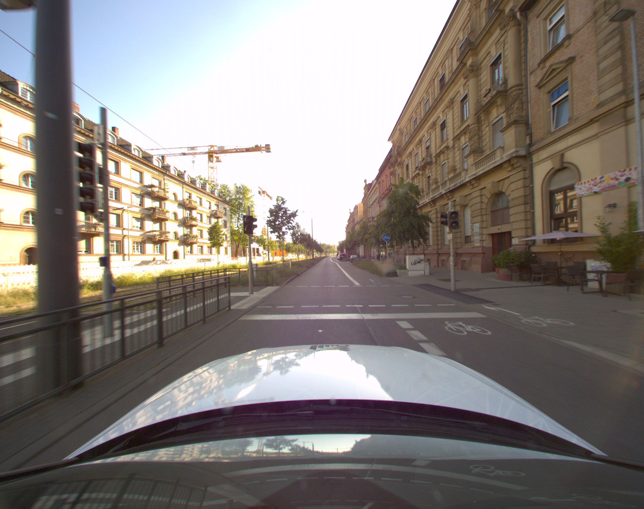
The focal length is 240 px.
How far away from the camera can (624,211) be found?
26.7ft

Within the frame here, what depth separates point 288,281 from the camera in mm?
13840

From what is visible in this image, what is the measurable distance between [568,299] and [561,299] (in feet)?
0.45

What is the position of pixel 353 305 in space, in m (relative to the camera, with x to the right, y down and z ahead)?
(0.83, 1.58, 7.38)

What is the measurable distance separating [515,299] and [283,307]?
7.24 m

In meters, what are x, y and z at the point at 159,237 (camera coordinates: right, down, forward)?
(-25.12, -2.35, 36.30)

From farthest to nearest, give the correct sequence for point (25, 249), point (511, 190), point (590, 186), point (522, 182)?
point (25, 249)
point (511, 190)
point (522, 182)
point (590, 186)

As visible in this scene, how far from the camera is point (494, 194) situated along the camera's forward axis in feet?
48.9

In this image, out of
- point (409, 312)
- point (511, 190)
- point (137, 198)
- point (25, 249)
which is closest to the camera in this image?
point (409, 312)

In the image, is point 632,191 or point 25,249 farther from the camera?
point 25,249

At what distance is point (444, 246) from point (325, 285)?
1425 centimetres

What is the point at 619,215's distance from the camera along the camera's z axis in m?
8.34

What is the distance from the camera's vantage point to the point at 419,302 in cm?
778

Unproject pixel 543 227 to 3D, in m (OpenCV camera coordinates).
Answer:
(10.28, -1.18, 11.41)

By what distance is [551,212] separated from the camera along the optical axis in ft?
36.7

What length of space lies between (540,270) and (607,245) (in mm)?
2000

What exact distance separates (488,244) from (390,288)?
9.16m

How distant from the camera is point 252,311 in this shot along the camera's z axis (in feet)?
22.3

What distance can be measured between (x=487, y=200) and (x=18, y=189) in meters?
36.0

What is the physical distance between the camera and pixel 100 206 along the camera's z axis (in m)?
26.2

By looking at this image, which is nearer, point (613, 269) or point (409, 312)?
point (409, 312)

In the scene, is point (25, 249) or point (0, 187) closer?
point (0, 187)

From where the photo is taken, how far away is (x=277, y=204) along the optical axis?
63.3 ft
